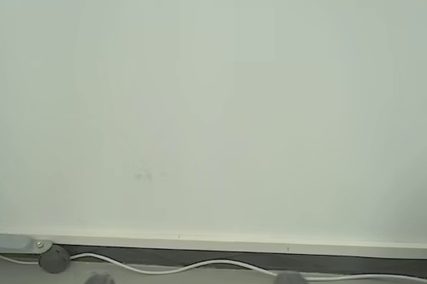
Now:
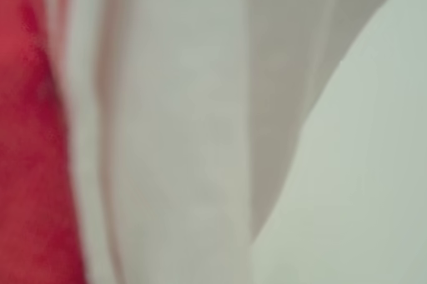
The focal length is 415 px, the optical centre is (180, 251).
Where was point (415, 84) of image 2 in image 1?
out of view
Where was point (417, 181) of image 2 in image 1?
out of view
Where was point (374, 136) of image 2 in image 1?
out of view
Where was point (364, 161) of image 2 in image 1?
out of view
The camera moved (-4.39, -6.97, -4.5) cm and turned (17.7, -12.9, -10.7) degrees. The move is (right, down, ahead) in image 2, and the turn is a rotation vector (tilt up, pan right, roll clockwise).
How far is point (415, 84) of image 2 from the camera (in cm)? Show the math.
Match in image 1: out of view, so can't triangulate
Estimated depth ≈ 46.1 cm
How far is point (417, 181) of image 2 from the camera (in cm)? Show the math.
Match in image 1: out of view, so can't triangulate
Estimated depth ≈ 49.5 cm
